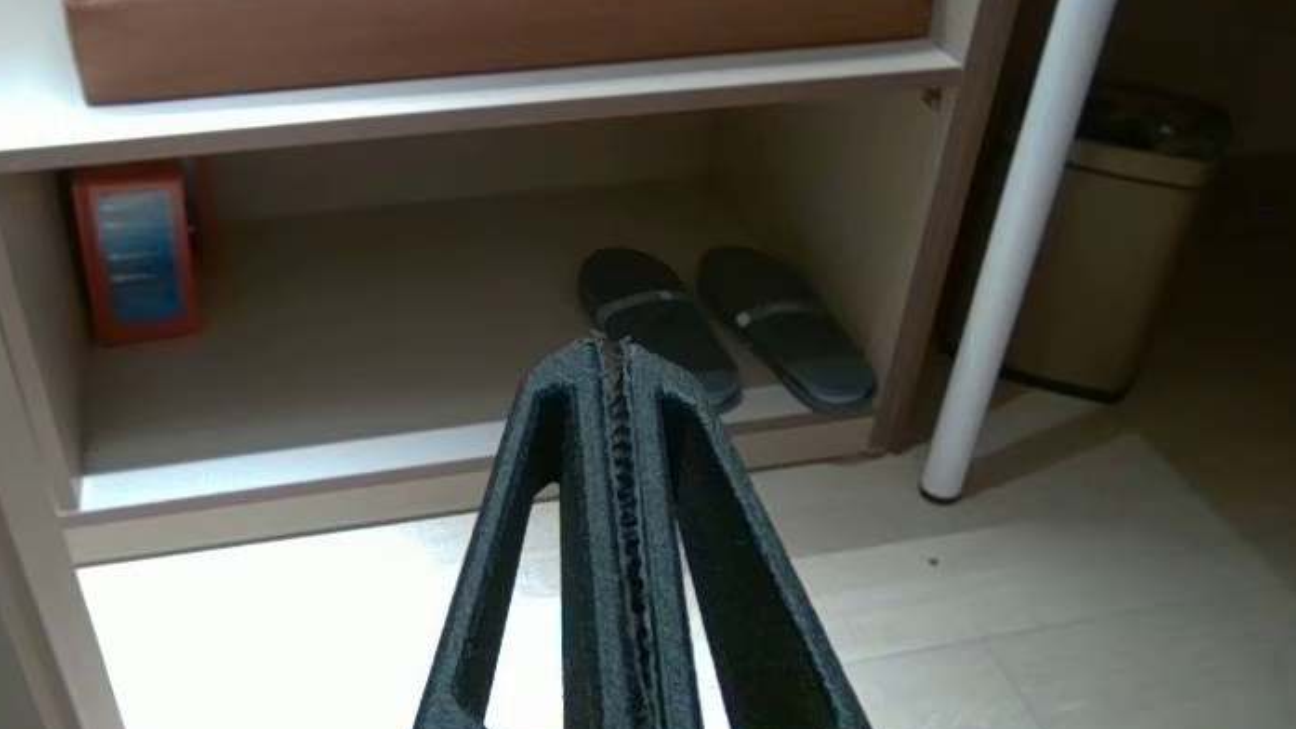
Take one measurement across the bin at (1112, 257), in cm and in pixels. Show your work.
Physical size ≈ 33.3 cm
Opposite edges: (1068, 393), (1166, 93)
Apparent size = √((1166 - 1068)² + (393 - 93)²) = 316 px
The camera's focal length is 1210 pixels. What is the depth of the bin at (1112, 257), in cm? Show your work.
Distance from the camera = focal length × physical size / apparent size = 1210 × 33.3 / 316 = 127.5 cm
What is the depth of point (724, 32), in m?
0.99
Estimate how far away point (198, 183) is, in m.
1.46
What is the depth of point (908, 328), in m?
1.18
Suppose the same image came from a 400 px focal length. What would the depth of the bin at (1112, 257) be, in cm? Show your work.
Distance from the camera = focal length × physical size / apparent size = 400 × 33.3 / 316 = 42.2 cm
